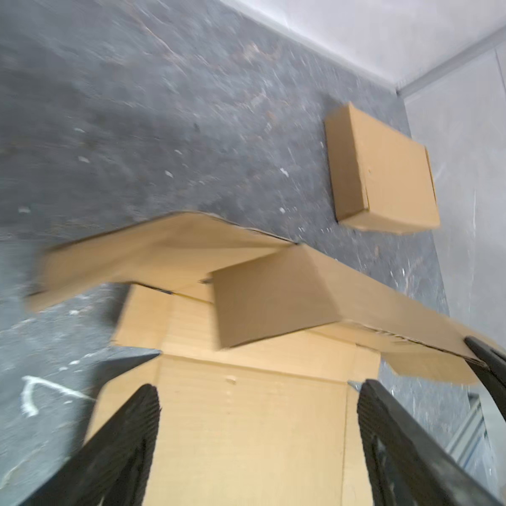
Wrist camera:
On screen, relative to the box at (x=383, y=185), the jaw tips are lower.
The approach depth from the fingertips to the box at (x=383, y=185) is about 37.1 cm.
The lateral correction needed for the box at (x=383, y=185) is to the right.
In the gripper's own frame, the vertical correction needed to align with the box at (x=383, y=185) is 4.1 cm down.
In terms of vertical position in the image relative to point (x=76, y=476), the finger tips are further up.
